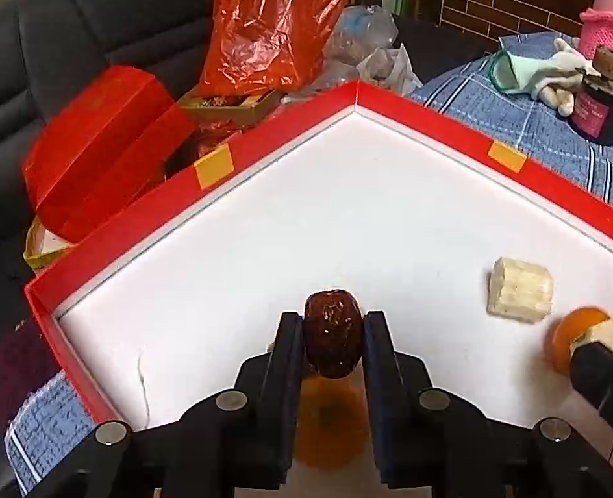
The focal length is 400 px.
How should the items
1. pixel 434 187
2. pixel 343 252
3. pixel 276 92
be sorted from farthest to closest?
pixel 276 92 → pixel 434 187 → pixel 343 252

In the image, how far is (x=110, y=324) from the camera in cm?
17.4

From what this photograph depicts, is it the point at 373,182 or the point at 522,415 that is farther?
the point at 373,182

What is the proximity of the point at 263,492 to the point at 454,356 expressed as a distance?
99 millimetres

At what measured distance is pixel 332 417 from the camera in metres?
0.126

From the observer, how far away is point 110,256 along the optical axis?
0.186 metres

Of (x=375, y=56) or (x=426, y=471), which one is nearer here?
(x=426, y=471)

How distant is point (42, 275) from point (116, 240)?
43mm

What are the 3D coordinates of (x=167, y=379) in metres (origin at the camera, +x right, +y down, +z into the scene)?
(-0.060, 0.056, 0.158)

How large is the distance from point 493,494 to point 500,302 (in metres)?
0.126

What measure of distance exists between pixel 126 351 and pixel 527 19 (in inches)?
50.93

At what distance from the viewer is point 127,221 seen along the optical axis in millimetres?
187

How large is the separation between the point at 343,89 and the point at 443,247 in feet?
0.461

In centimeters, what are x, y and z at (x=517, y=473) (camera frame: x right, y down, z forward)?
(4.2, 4.8, 6.5)

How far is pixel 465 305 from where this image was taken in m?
0.183

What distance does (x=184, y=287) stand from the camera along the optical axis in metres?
0.189

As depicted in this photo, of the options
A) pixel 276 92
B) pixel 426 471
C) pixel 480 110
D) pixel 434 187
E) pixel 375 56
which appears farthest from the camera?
pixel 375 56

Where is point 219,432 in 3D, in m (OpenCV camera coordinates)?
(-0.018, 0.037, 0.073)

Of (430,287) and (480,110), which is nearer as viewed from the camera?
(430,287)

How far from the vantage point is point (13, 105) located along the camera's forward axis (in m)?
0.651

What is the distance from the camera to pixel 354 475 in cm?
13.4

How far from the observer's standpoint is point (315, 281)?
19.3cm

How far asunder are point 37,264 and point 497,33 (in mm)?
1374
